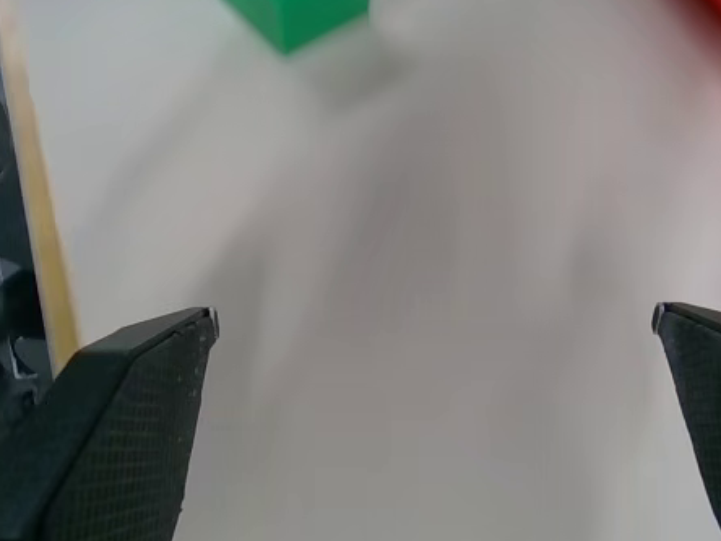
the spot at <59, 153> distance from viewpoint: 0.168 m.
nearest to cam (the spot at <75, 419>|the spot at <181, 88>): The spot at <75, 419>.
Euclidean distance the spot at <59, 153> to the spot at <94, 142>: 0.009 m.
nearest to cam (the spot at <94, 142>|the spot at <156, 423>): The spot at <156, 423>.
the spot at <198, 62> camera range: 0.186 m.
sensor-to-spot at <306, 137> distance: 0.175 m.
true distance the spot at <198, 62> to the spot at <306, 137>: 0.040 m.
